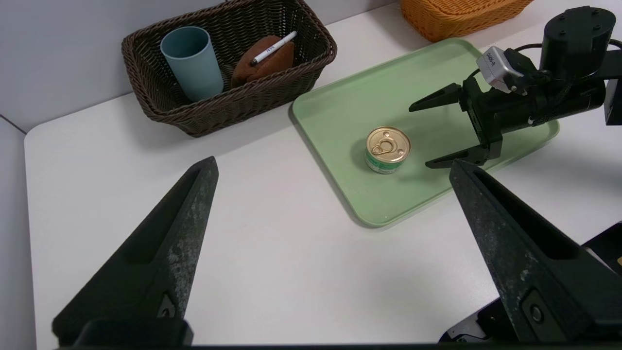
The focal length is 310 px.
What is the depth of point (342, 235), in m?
0.43
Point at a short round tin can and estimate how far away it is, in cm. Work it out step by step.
Position in the image: (387, 152)
Opposite edges: (372, 168), (398, 130)
Span in the image = sqrt((398 - 372)^2 + (168 - 130)^2) = 46 px
Actual span ≈ 7.1 cm
Depth = focal length * actual span / span in the image = 310 * 7.1 / 46 = 47.8 cm
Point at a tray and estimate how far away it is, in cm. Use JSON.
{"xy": [363, 102], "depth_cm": 54.7}
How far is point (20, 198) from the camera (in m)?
0.48
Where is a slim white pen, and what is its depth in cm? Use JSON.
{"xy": [290, 37], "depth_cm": 53.0}
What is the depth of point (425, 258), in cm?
41.5
